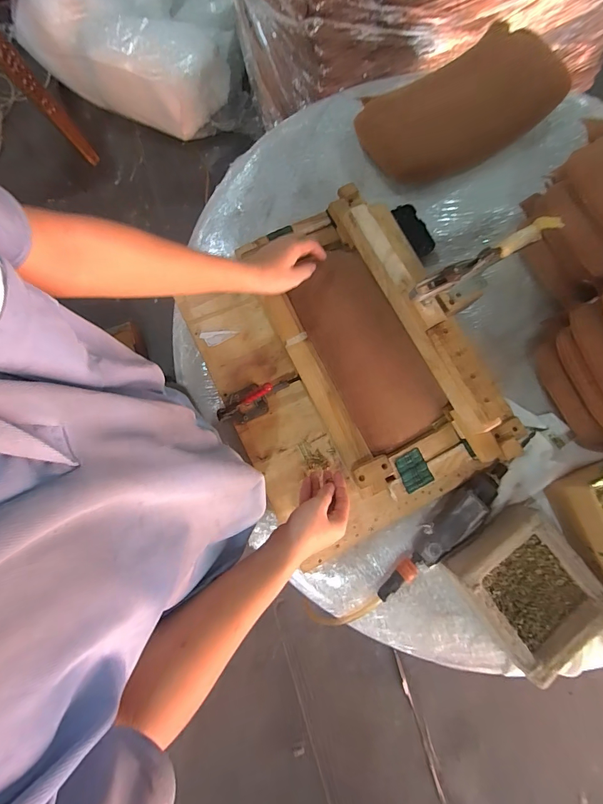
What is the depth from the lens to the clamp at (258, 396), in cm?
62.8
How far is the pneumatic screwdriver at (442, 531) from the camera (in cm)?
59.7
